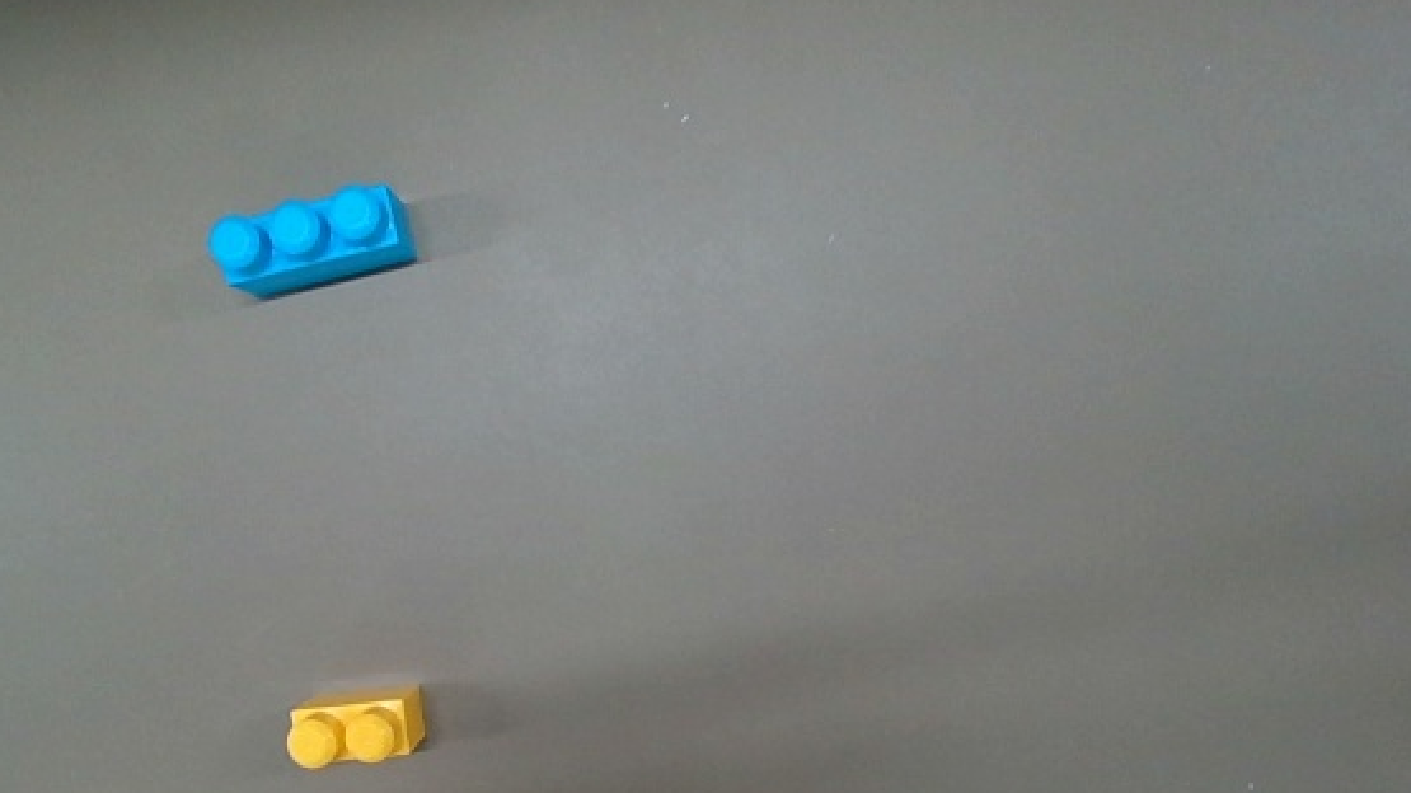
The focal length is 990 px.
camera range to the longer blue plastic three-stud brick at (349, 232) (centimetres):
50
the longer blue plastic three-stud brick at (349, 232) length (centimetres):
10
